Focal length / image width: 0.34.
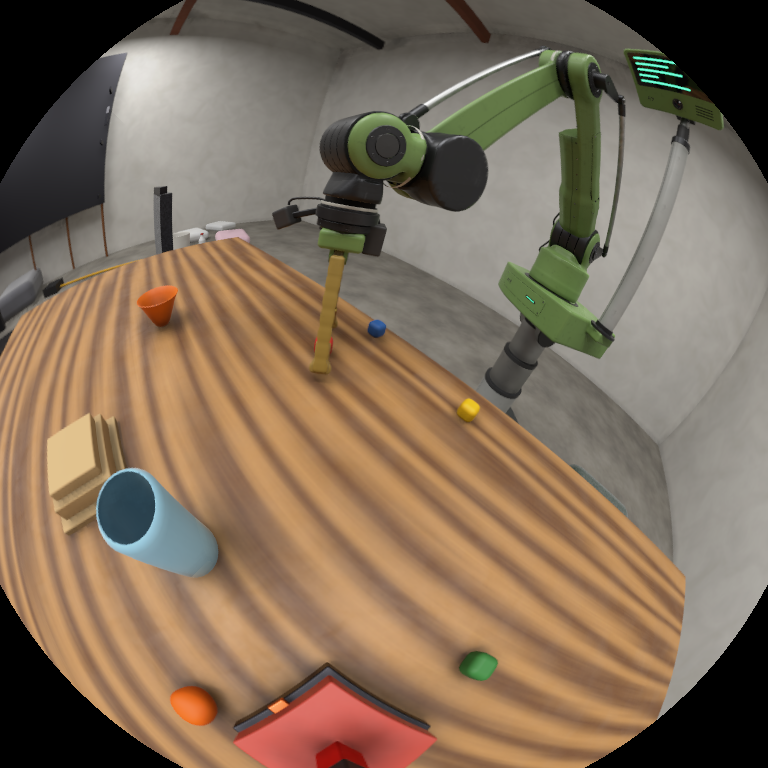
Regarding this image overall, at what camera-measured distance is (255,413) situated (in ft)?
0.872

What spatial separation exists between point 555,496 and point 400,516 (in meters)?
0.225

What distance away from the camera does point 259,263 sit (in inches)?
22.44

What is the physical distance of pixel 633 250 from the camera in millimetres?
1607

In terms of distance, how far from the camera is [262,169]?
10.953 feet

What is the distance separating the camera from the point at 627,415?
2.242m

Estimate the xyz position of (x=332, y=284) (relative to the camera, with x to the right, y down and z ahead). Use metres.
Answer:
(-0.055, -0.106, 0.262)

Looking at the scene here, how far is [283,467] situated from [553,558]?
31.9cm

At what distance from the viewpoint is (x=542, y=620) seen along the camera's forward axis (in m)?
0.153

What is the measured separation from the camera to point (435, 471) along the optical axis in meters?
0.273

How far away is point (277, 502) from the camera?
0.204 meters

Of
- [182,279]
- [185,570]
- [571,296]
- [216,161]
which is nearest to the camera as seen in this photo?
[185,570]

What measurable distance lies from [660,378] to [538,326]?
3.101m

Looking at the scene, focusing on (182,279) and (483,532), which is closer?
(483,532)

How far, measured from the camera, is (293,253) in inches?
112.76

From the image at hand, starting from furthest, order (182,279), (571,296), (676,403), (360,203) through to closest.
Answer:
(676,403)
(571,296)
(182,279)
(360,203)

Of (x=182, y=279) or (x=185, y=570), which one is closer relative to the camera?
(x=185, y=570)

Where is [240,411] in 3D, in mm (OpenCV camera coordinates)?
(-161, 31, 261)

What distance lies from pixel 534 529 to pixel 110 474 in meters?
0.444

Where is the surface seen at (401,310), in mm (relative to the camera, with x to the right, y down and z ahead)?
(159, -666, 2300)

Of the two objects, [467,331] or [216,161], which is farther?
[216,161]

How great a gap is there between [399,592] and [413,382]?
0.271 m

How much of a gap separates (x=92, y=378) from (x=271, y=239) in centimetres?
387.9
